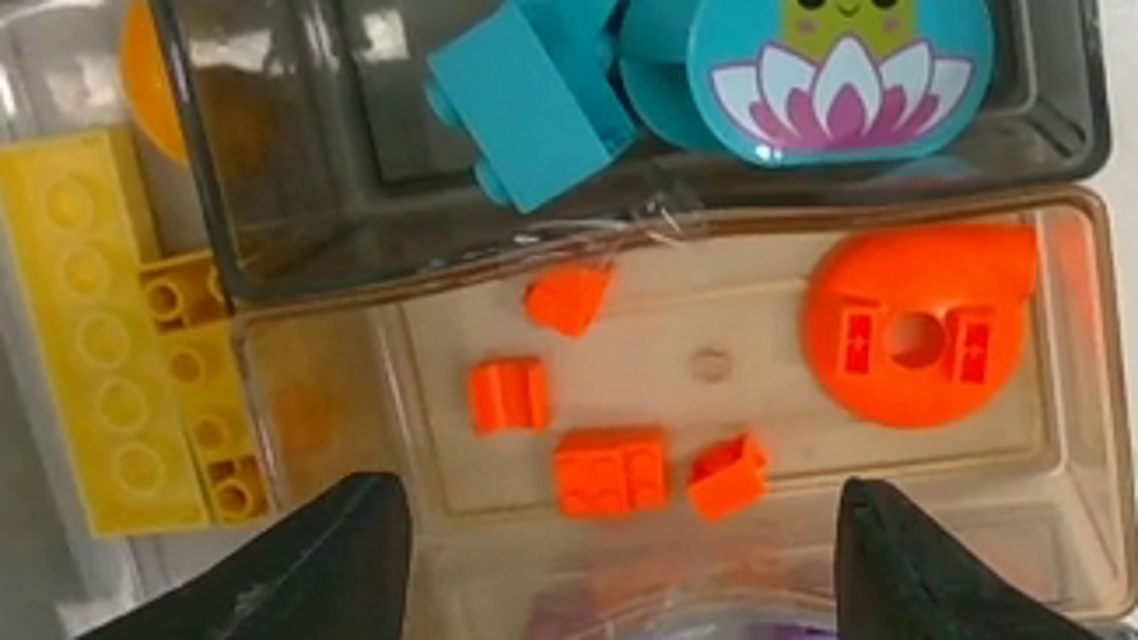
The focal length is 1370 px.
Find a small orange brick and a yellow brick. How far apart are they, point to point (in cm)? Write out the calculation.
Small orange brick: pixel (505, 386), depth ≈ 31.2 cm
Yellow brick: pixel (71, 194), depth ≈ 30.8 cm
Offset in the image plane ≈ 10.7 cm
Depth offset = 31.2 - 30.8 = 0.4 cm
Distance = sqrt(offset in the image plane^2 + depth offset^2) = sqrt(10.7^2 + 0.4^2) = 10.7 cm
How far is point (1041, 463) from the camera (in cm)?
30.6
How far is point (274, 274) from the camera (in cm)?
26.0
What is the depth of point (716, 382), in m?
0.31
